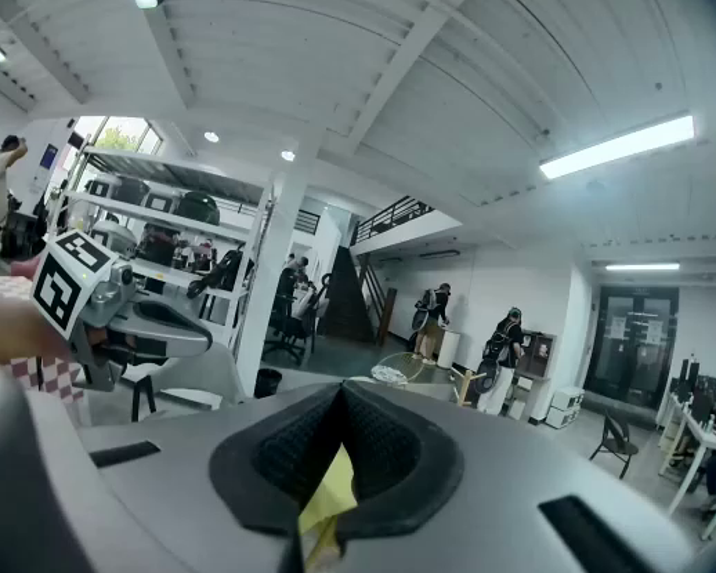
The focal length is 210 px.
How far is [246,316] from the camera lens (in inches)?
68.67

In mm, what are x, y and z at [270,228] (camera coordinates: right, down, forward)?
(-809, -535, 1785)

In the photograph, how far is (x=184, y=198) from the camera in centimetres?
125.6

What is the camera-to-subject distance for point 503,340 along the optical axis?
96.63 inches

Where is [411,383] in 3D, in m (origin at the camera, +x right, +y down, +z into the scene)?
(0.721, 1.305, 2.651)

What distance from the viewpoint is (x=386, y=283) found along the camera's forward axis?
242.87 inches

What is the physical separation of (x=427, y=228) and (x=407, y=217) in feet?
4.28

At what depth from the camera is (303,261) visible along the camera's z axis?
13.816 ft

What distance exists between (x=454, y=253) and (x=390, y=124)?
292.7 cm

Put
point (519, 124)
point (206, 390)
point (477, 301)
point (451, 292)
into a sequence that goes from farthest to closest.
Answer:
point (451, 292), point (477, 301), point (519, 124), point (206, 390)

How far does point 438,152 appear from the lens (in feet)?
6.25

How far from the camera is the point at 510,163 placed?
1686 mm

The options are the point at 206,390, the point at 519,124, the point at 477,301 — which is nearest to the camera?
the point at 206,390

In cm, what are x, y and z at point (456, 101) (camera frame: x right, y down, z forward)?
(80.5, -145.2, 122.5)

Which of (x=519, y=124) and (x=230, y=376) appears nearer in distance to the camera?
(x=230, y=376)

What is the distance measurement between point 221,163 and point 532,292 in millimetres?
9419

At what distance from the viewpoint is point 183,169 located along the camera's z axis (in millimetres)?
1182

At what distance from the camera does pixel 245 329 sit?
5.728 ft

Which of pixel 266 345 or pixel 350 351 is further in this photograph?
pixel 350 351

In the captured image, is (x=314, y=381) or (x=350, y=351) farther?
(x=350, y=351)

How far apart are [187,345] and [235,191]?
184.4 cm

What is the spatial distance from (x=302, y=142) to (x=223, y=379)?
217.9cm

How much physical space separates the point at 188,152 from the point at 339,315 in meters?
7.51
